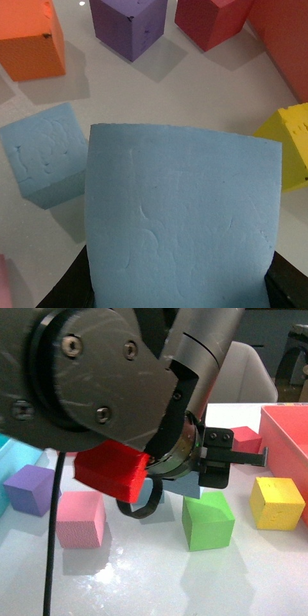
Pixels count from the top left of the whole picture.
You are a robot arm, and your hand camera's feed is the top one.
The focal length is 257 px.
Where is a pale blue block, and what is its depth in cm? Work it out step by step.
Location: (183, 218)
Edges: (84, 215), (278, 215)
Apparent size = 278 - 84 = 194 px
Actual size ≈ 5.4 cm
Depth = focal length × actual size / apparent size = 257 × 5.4 / 194 = 7.2 cm
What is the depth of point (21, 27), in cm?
23.3
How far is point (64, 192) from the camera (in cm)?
21.0
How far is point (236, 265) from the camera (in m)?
0.067
